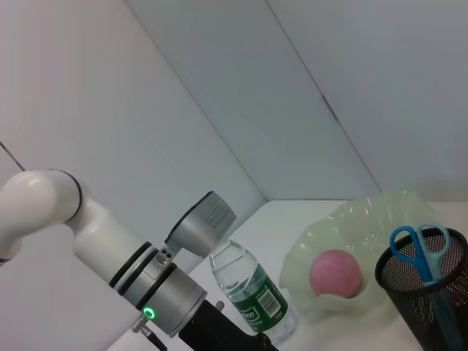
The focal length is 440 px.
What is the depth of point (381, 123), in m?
0.621
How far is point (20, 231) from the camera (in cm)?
40.4
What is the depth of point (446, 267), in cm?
40.1
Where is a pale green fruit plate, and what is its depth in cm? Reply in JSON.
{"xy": [322, 234], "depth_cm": 66.2}
